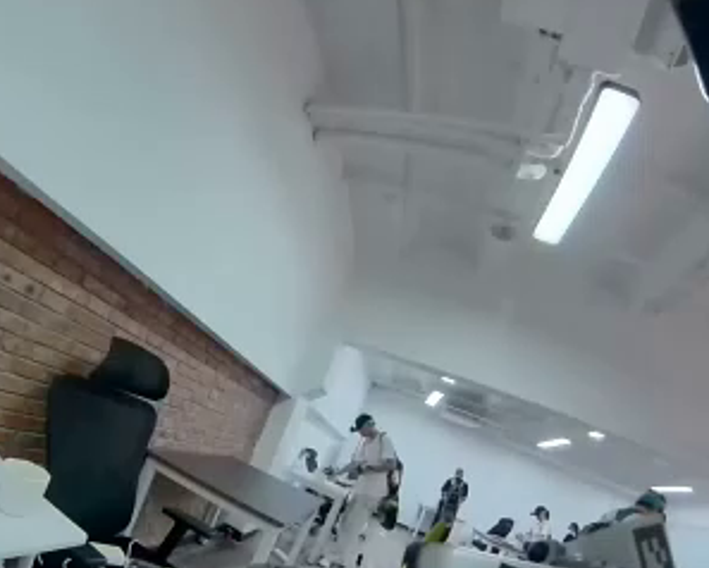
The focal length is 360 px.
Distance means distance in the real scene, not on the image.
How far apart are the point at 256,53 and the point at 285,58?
10.59 inches

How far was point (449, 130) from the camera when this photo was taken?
6.605 feet

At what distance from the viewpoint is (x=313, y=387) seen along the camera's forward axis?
3220 millimetres

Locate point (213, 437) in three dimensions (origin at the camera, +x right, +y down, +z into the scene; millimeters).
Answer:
(-948, 1031, 2165)

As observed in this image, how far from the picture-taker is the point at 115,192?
0.983 metres

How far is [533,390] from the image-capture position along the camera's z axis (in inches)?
128.95

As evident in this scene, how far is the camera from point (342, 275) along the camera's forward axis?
375.5 cm

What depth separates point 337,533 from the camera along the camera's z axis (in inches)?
135.42

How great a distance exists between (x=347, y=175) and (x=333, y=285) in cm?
100.8

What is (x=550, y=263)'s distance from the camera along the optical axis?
3.509m

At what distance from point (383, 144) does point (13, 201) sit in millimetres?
1941

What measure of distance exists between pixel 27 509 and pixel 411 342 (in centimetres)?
332.8

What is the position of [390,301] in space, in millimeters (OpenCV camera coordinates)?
(360, 173, 3718)

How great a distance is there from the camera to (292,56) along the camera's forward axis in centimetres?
184.0

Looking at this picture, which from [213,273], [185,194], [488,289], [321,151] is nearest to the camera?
[185,194]

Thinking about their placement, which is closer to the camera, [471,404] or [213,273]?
[213,273]

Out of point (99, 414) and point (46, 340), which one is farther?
point (99, 414)

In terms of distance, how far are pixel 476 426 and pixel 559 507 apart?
1.900m

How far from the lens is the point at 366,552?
3801 mm

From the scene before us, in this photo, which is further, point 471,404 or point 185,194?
point 471,404

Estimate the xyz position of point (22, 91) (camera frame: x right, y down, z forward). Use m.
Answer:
(-0.732, -0.525, 0.635)

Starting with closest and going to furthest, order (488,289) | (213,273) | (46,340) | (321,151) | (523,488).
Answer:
(46,340) < (213,273) < (321,151) < (488,289) < (523,488)

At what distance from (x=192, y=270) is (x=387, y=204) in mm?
2234
